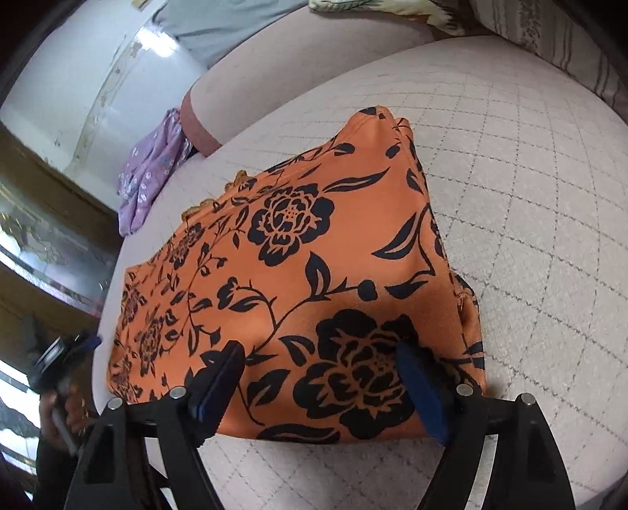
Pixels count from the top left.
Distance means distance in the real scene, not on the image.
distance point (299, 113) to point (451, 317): 43 cm
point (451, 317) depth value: 10 cm
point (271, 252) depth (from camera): 18 cm
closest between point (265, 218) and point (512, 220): point (512, 220)
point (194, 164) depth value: 63 cm
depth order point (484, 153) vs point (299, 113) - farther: point (299, 113)
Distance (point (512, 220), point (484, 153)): 7 cm
